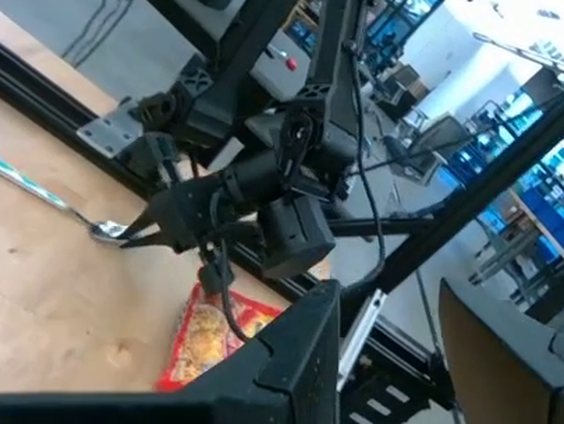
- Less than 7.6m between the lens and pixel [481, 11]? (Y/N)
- Y
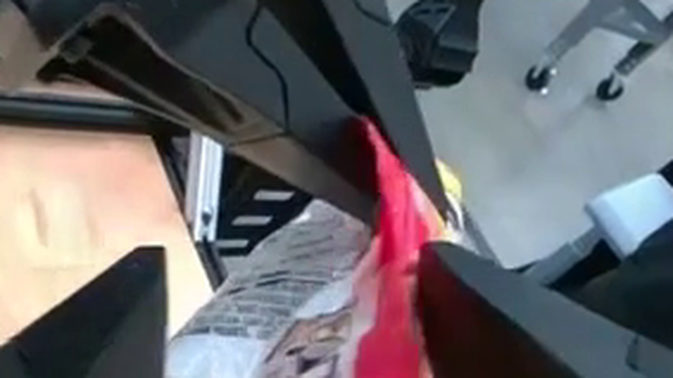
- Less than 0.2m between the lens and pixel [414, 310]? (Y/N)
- Y
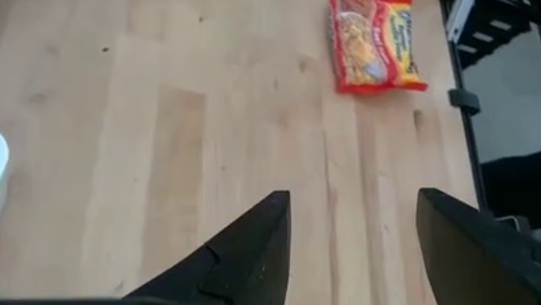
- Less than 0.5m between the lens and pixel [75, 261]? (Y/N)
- Y
